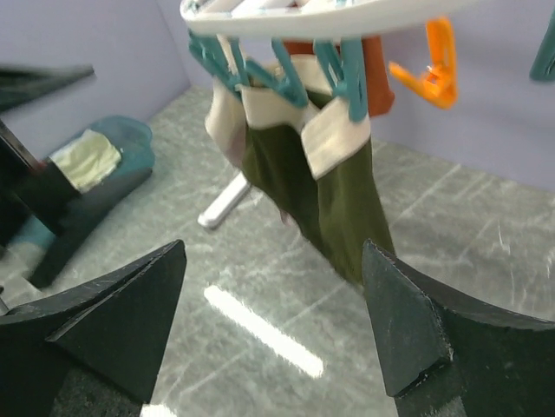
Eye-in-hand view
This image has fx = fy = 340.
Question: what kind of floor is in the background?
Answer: It's a grey tiled floor with light reflecting off it.

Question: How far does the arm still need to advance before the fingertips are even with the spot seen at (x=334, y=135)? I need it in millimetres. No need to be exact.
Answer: 118 mm.

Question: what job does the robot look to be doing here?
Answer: handling laundry on a clip hanger

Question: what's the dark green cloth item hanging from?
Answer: teal clips under a white rack

